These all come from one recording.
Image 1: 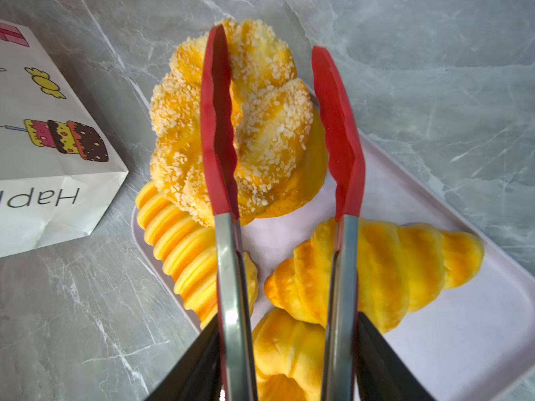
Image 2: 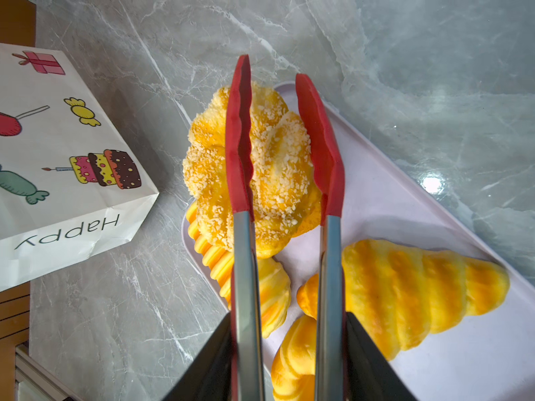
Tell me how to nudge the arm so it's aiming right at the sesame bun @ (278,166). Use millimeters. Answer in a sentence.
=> Lining up the fingers on the sesame bun @ (278,166) means moving them 9 mm to the left and 38 mm up.
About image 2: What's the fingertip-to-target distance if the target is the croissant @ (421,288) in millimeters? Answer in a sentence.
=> The distance from the fingertips to the croissant @ (421,288) is 103 mm.
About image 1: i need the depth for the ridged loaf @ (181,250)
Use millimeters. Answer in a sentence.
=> The camera's distance to the ridged loaf @ (181,250) comes out to 183 mm.
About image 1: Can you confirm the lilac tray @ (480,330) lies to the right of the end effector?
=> yes
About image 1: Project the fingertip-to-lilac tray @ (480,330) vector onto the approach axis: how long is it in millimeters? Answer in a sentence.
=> Looking down the gripper's axis, the fingertips are behind the lilac tray @ (480,330) by 41 mm.
